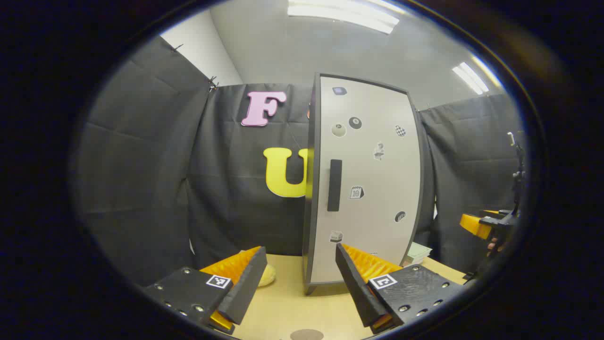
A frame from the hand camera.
1. From the viewpoint of this shot, is the pale sticker-covered door @ (368, 179) under 52 centimetres away? Reply YES or NO.
YES
2. Camera-wise, the dark vertical handle @ (334, 185) or the point at (294, 122), which is closer? Use a full sentence.
Of the dark vertical handle @ (334, 185) and the point at (294, 122), the shallower in depth is the dark vertical handle @ (334, 185).
3. Of the point at (385, 216) and the point at (421, 119), which one is farther from the camera? Use a full sentence.
Measured from the camera, the farther of the point at (421, 119) and the point at (385, 216) is the point at (421, 119).
4. Assess if the point at (277, 72) is at a larger distance from the camera than the point at (286, 272). Reply YES or NO.
YES
5. quick q: the point at (225, 263) under 22 centimetres from the cam? Reply YES or NO.
YES
6. Compute the depth of the point at (399, 93) in camera coordinates. Use a full sentence.
Measured from the camera, the point at (399, 93) is 41.9 centimetres away.
